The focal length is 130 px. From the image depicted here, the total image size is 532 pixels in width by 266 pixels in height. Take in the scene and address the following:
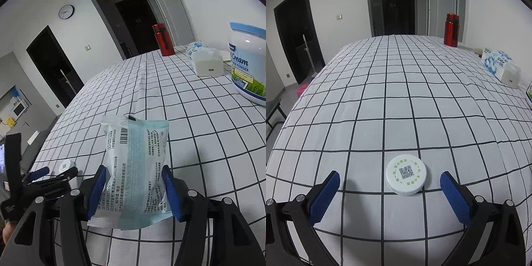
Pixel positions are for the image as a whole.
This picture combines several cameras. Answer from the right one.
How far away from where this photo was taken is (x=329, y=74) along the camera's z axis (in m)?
0.274

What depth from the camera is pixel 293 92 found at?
1692mm

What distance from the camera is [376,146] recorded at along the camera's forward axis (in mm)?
138

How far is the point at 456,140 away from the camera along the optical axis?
0.468 ft

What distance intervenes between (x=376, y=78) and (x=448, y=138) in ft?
0.591

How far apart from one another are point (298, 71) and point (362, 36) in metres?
1.589

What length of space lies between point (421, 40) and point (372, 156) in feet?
2.132

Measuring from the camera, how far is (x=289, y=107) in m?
1.425

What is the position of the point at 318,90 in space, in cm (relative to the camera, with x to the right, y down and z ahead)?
(-17.7, -9.7, 22.4)

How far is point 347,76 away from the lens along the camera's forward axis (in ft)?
0.827

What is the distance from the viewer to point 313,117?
17.0 cm

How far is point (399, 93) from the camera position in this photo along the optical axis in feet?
0.655

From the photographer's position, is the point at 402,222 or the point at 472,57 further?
the point at 472,57

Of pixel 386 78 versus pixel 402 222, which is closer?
pixel 402 222

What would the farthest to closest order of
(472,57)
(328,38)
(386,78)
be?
(328,38), (472,57), (386,78)

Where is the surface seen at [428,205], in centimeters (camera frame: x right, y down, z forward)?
(2.8, 6.6, 10.0)
